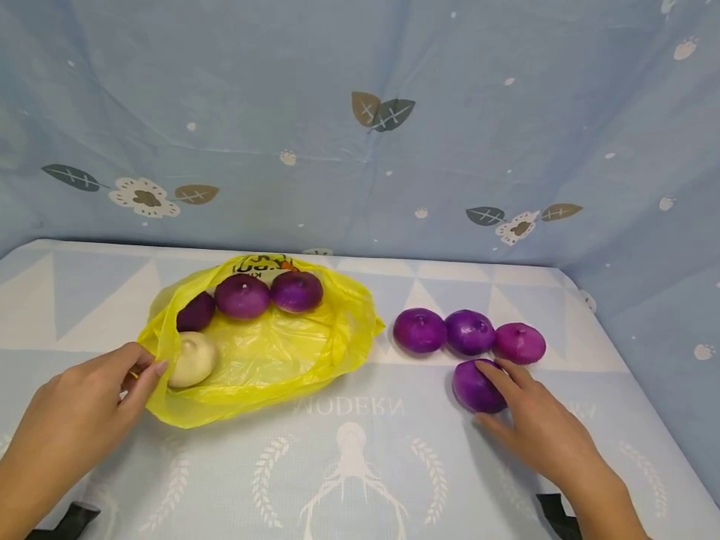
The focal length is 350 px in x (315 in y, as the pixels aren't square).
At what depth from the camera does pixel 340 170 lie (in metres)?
0.506

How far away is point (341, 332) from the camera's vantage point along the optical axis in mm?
520

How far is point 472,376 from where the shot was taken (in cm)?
49.3

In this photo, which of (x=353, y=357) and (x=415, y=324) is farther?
(x=415, y=324)

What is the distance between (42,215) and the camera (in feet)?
1.697

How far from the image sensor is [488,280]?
699mm

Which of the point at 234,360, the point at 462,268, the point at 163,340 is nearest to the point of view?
the point at 163,340

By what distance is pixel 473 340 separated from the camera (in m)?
0.540

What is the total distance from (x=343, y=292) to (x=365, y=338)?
0.248 ft

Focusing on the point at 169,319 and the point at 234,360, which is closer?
the point at 169,319

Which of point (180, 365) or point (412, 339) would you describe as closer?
point (180, 365)

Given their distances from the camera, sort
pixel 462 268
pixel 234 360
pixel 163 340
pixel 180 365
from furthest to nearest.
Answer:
pixel 462 268
pixel 234 360
pixel 180 365
pixel 163 340

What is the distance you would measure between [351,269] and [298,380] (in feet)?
0.775

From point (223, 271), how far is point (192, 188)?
0.170 m

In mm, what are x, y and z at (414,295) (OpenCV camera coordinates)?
(95, 50, 632)

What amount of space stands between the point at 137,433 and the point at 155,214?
1.130 feet

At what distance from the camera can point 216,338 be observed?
489mm

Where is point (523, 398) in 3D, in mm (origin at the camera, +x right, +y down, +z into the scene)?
(188, 165, 423)

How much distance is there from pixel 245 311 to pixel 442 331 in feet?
0.948

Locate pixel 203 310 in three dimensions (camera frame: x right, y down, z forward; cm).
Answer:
(-21.8, 6.2, 47.9)

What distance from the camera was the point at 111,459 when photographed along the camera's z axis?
37.5cm

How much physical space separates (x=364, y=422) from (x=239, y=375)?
17.9 cm

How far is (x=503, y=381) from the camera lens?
450 millimetres
